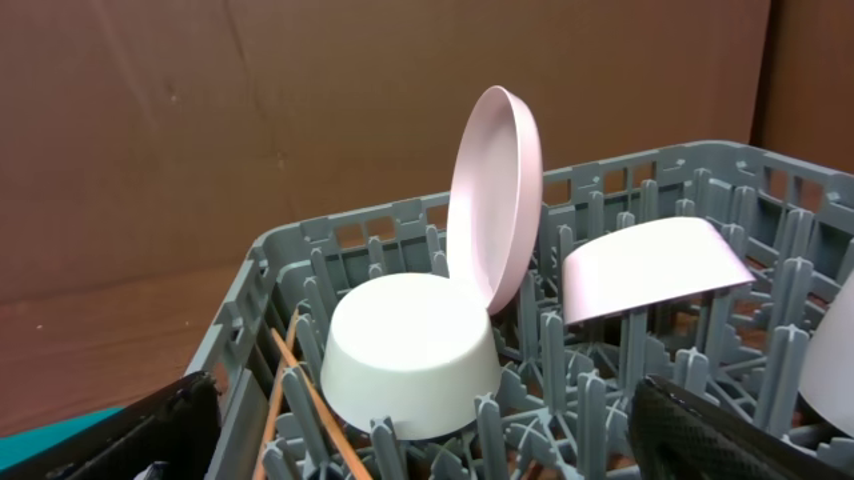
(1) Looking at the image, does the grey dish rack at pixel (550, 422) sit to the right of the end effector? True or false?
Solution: True.
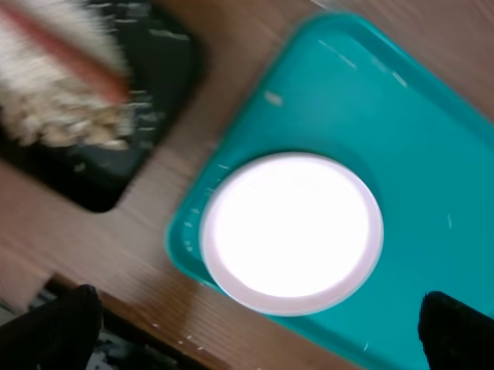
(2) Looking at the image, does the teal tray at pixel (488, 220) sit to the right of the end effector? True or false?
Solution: True.
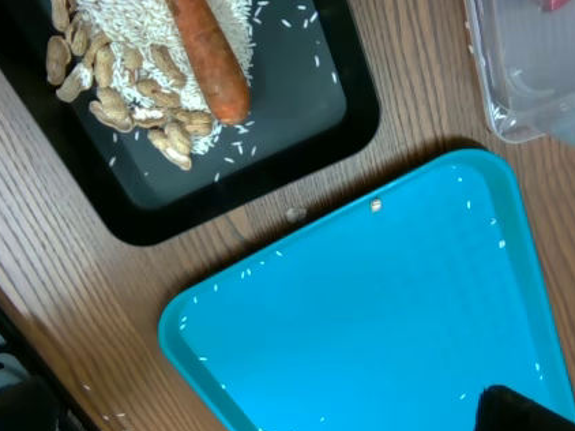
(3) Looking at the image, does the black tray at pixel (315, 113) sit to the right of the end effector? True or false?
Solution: True.
